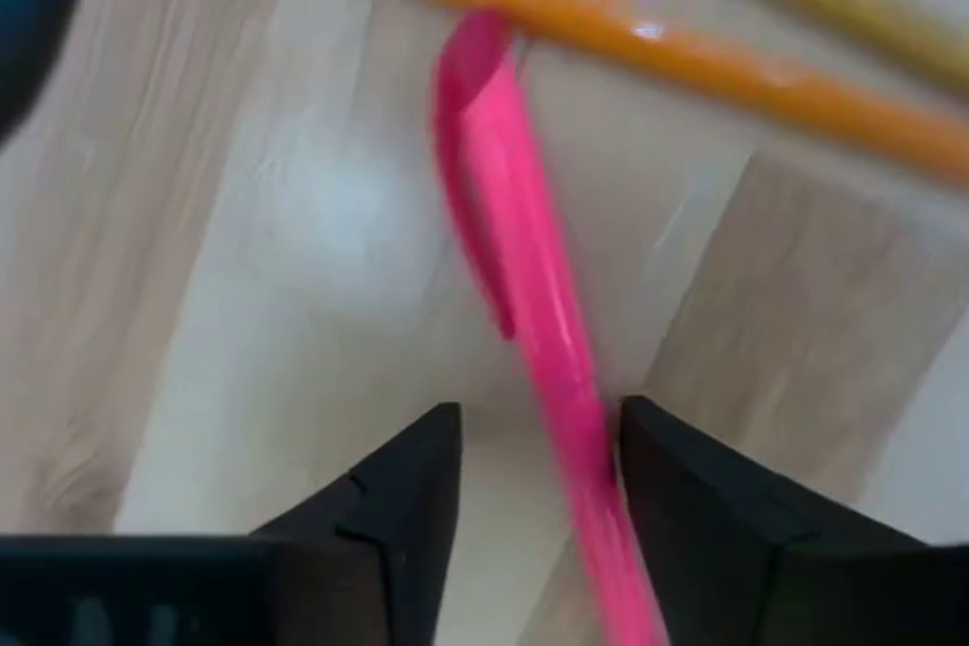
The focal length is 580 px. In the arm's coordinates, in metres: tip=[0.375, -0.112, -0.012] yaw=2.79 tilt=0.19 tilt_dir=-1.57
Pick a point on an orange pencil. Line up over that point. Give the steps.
Orange pencil: pixel (935, 142)
Spot straight below the gripper: (544, 430)
Error right in the image ≈ 0.058 m
Error up in the image ≈ 0.050 m
Image right, in the arm's axes = (cos(yaw), sin(yaw)) = (cos(2.79), sin(2.79)) = (-0.939, 0.344)
Image up, in the arm's axes = (-sin(yaw), cos(yaw)) = (-0.344, -0.939)
Move = error right · image right + error up · image up = 0.058 · (-0.939, 0.344) + 0.050 · (-0.344, -0.939) = (-0.072, -0.027) m
Target = tip + move = (0.375, -0.112) + (-0.072, -0.027) = (0.303, -0.139) m
Distance to move = √((-0.072)² + (-0.027)²) = 0.077 m
Lined up before the move (within 0.02 m)? 0.077 ≥ 0.02, so no
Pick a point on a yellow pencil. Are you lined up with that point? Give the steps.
Yellow pencil: pixel (939, 43)
Spot straight below the gripper: (544, 430)
Error right in the image ≈ 0.057 m
Error up in the image ≈ 0.063 m
Image right, in the arm's axes = (cos(yaw), sin(yaw)) = (cos(2.79), sin(2.79)) = (-0.939, 0.344)
Image up, in the arm's axes = (-sin(yaw), cos(yaw)) = (-0.344, -0.939)
Move = error right · image right + error up · image up = 0.057 · (-0.939, 0.344) + 0.063 · (-0.344, -0.939) = (-0.075, -0.040) m
Target = tip + move = (0.375, -0.112) + (-0.075, -0.040) = (0.300, -0.152) m
Distance to move = √((-0.075)² + (-0.040)²) = 0.085 m
Lined up (within 0.02 m)? 0.085 ≥ 0.02, so no
